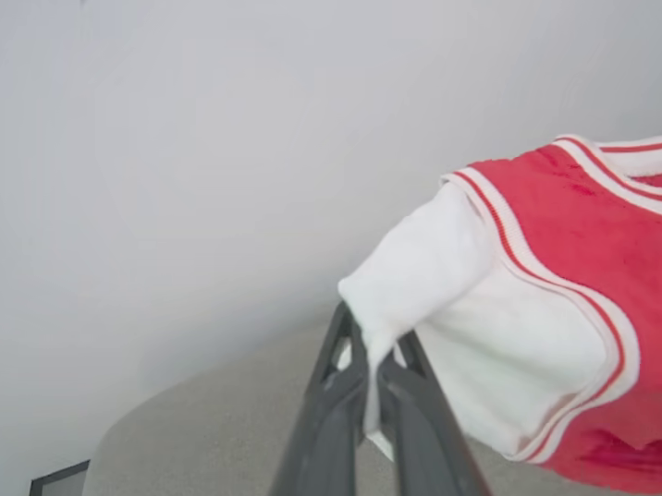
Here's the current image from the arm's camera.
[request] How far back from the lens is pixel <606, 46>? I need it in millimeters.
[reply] It's roughly 445 millimeters from the lens.
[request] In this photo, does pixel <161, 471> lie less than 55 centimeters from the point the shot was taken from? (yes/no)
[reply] Yes
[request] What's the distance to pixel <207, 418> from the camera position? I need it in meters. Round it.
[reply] 0.44 meters, roughly.
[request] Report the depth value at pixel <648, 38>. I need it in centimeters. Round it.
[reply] Close to 45 centimeters.
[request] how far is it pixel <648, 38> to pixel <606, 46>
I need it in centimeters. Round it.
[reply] 5 centimeters
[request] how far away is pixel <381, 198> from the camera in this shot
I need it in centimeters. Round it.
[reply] Estimated at 55 centimeters.
